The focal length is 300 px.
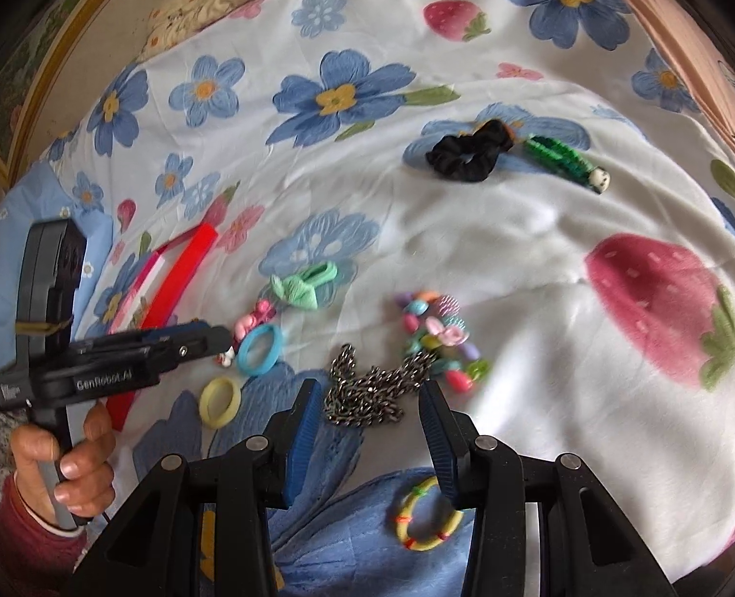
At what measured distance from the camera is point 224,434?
0.497ft

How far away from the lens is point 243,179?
422 millimetres

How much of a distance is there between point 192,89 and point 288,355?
0.631 metres

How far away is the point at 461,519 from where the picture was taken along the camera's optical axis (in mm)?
90

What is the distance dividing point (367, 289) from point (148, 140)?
71.1 centimetres

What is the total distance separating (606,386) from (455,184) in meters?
0.172

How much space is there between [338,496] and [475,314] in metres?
0.112

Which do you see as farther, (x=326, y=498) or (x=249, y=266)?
(x=249, y=266)

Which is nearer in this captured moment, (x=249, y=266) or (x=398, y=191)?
(x=398, y=191)

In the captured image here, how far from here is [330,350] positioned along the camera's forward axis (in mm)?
170

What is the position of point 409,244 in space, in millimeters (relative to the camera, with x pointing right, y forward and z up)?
(29, 201, 37)

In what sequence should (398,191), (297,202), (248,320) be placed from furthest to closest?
(297,202), (398,191), (248,320)

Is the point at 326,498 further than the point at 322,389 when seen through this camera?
No

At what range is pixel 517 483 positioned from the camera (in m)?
0.056

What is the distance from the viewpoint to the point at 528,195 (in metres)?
0.177

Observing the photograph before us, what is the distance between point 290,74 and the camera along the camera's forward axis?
0.441 meters

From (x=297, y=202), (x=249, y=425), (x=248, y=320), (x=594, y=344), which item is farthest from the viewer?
(x=297, y=202)

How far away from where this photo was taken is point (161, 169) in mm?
550

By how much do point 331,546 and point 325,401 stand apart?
0.252ft

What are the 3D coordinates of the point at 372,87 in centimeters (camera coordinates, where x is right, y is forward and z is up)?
(0.9, 41.2, 36.0)

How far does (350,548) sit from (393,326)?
0.117 meters

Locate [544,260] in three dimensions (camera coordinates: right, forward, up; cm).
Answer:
(10.0, 14.5, 2.2)

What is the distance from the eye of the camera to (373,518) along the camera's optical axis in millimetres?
99
